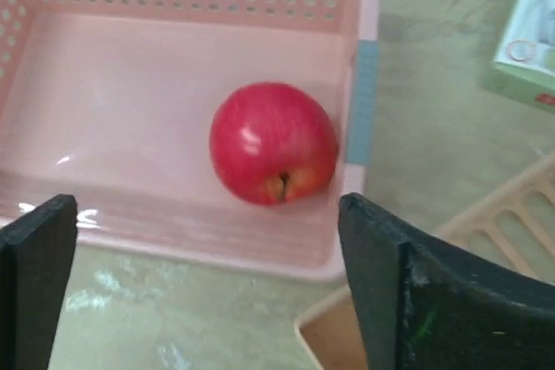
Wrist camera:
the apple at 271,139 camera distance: 0.29 m
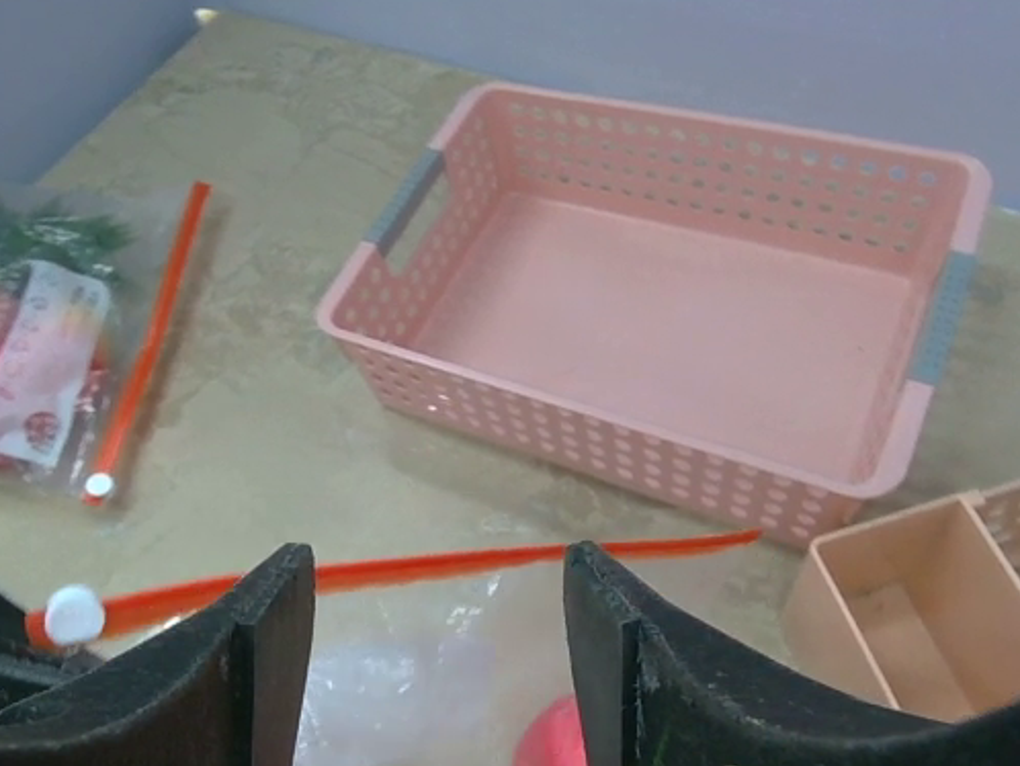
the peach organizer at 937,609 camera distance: 0.35 m
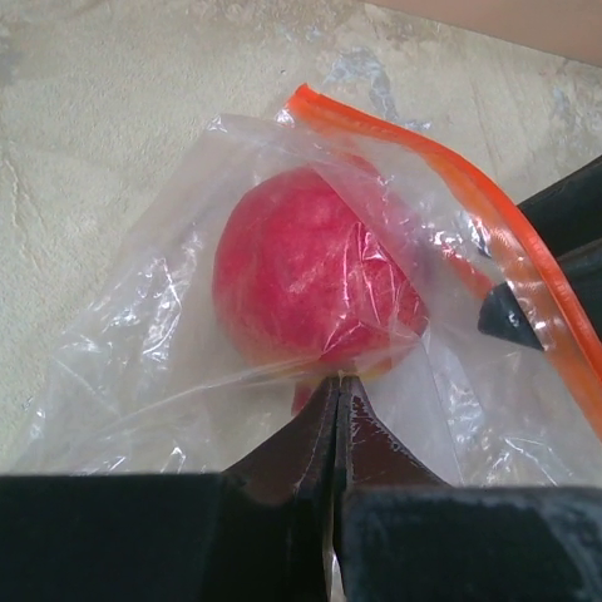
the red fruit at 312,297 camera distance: 0.14 m
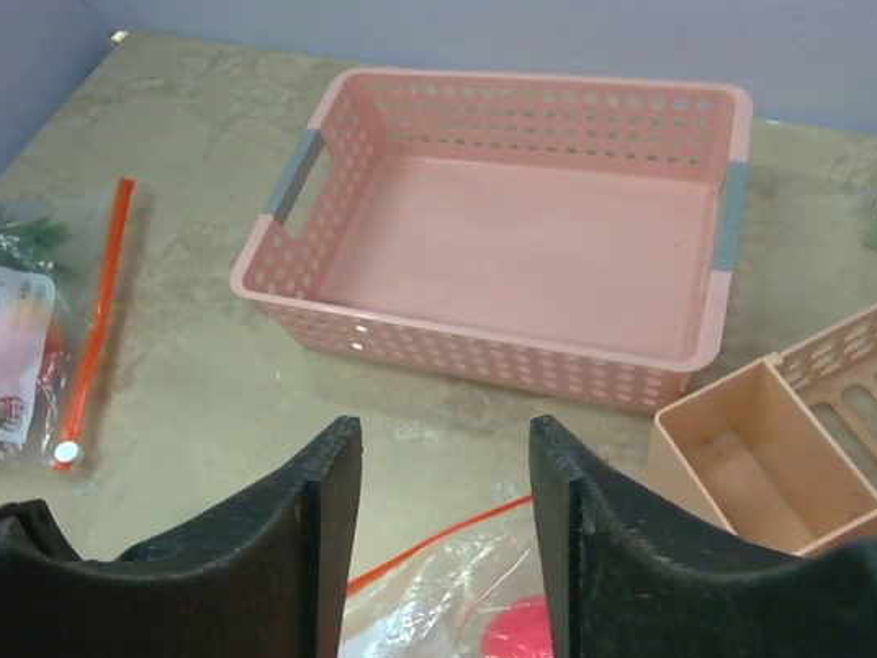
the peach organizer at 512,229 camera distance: 0.49 m
